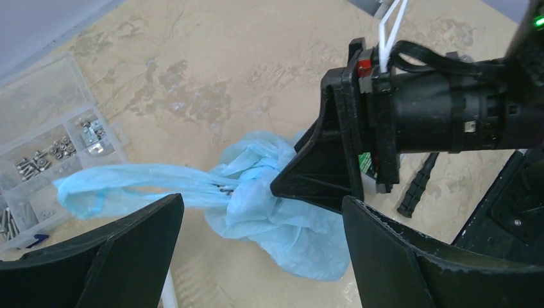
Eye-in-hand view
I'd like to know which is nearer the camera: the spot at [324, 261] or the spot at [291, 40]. The spot at [324, 261], by the look of it.
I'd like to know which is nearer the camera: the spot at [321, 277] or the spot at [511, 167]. The spot at [321, 277], by the look of it.
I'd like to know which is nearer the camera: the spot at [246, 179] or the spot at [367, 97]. The spot at [367, 97], by the look of it.
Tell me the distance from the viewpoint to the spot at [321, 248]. Estimated at 0.261 m.
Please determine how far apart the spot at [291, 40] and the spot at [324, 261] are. About 0.396 m, straight-line.
